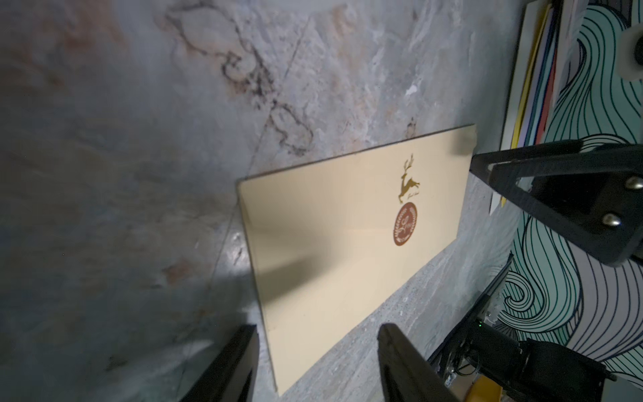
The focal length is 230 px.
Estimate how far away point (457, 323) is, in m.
0.357
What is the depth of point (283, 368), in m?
0.119
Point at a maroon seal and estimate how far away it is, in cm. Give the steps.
Pixel: (407, 215)
Edge pixels: (399, 245), (410, 202)
Size in pixels = sqrt((410 - 399)^2 + (245 - 202)^2) = 44 px
Actual size ≈ 3.1 cm
Distance from the camera = focal length * actual size / size in pixels = 230 * 3.1 / 44 = 16.2 cm
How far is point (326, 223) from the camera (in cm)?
11.3
